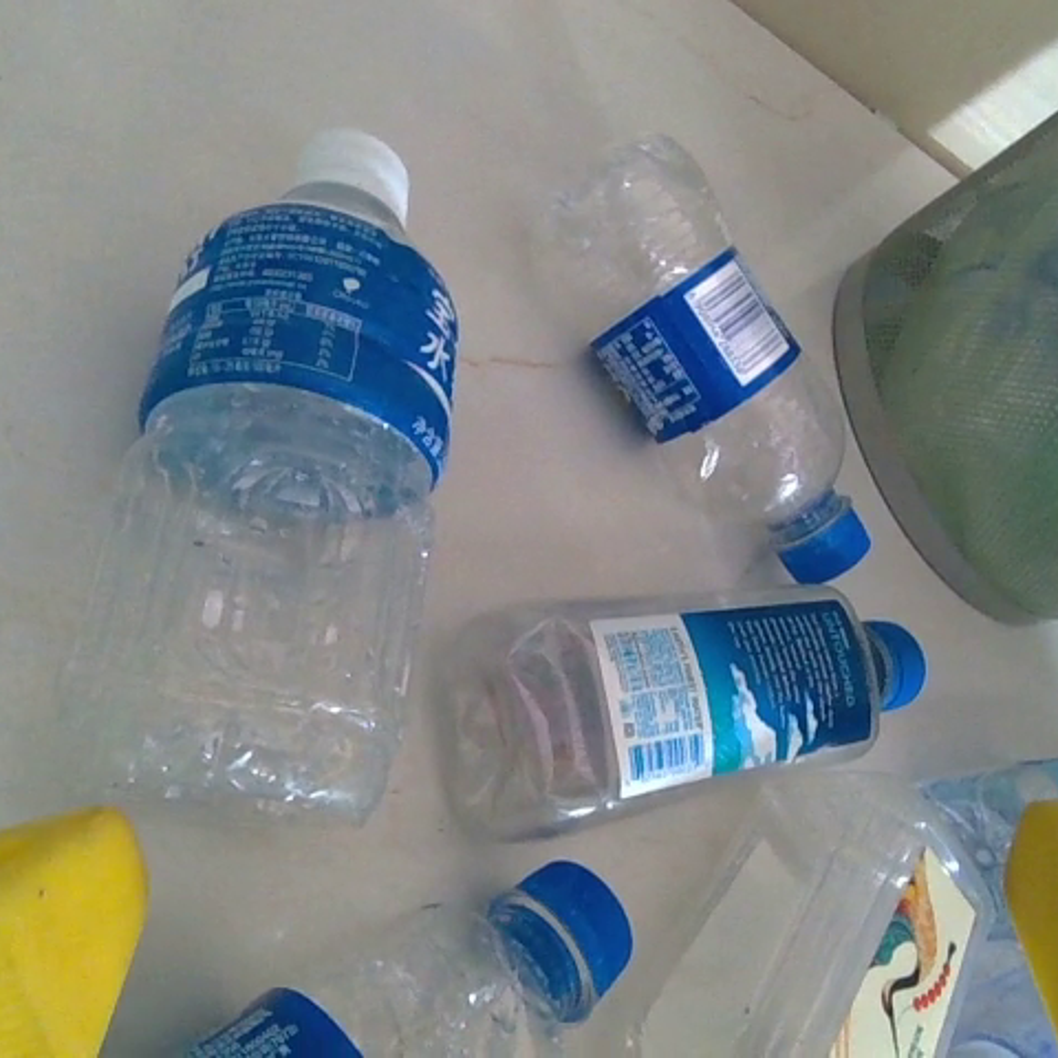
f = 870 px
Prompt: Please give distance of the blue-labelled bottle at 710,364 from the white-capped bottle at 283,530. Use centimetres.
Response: about 15.4 cm

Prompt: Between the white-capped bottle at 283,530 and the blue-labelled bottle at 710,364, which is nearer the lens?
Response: the white-capped bottle

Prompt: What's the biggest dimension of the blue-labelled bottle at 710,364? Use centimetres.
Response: about 15.2 cm

